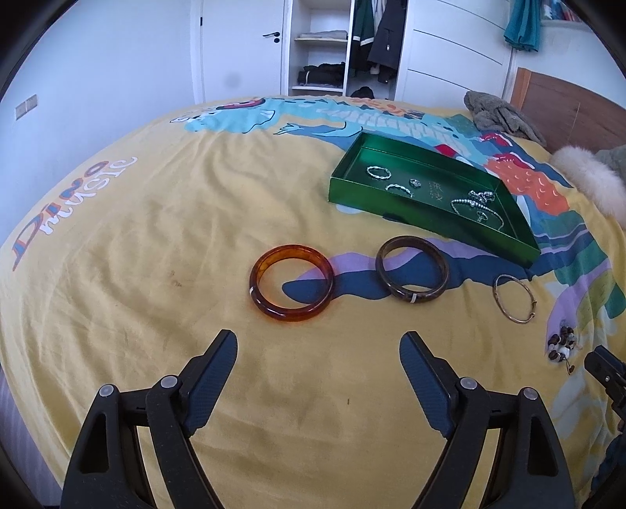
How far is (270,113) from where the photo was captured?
1.936ft

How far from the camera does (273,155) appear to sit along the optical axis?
14.75 inches

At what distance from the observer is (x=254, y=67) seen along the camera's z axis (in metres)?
1.548

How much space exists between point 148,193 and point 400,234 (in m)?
0.368

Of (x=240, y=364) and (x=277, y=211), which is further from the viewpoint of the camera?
(x=277, y=211)

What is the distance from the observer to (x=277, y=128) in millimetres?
479

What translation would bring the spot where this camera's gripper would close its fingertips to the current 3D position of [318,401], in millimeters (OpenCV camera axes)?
(0, 59, 18)

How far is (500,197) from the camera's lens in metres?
0.349

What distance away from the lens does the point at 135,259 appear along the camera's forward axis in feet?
0.686

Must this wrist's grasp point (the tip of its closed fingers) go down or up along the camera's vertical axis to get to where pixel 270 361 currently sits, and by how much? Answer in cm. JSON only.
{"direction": "down", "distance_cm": 3.5}

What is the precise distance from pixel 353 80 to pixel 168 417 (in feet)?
6.218

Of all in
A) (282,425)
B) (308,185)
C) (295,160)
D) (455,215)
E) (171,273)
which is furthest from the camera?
(295,160)

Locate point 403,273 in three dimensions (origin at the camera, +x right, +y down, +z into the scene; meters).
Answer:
(0.081, 0.006, 0.221)

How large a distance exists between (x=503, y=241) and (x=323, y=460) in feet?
0.984

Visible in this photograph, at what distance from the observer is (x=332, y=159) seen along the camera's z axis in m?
0.367

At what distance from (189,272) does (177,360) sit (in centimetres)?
8.8

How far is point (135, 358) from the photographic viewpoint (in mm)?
145

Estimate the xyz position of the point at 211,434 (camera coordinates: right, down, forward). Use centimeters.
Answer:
(-7.3, 11.5, 12.3)

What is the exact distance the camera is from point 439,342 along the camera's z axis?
17.7 cm

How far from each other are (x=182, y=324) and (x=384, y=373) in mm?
166

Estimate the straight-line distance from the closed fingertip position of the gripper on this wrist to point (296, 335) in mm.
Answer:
58

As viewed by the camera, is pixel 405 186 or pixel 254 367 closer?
pixel 254 367

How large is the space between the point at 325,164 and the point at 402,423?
1.150 feet

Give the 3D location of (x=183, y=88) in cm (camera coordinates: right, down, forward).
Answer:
(-131.1, -172.7, 157.4)

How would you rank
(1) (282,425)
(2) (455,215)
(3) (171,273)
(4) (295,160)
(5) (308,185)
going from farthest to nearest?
1. (4) (295,160)
2. (5) (308,185)
3. (2) (455,215)
4. (3) (171,273)
5. (1) (282,425)

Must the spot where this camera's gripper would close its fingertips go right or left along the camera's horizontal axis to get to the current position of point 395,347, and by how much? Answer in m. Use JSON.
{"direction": "right", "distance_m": 0.061}

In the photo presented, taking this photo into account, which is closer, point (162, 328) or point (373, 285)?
point (162, 328)
